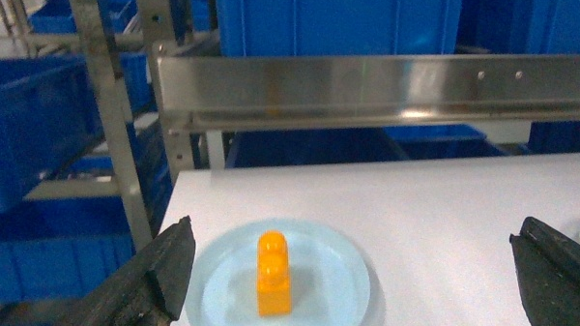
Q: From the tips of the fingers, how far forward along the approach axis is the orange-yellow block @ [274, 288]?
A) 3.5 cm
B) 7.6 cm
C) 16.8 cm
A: C) 16.8 cm
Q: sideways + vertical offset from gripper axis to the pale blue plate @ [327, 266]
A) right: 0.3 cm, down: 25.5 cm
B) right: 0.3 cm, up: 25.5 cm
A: A) right: 0.3 cm, down: 25.5 cm
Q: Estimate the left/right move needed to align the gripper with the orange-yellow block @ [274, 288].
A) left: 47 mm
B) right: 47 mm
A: A) left: 47 mm
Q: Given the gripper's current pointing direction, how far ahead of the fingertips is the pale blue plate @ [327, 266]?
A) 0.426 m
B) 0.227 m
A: B) 0.227 m
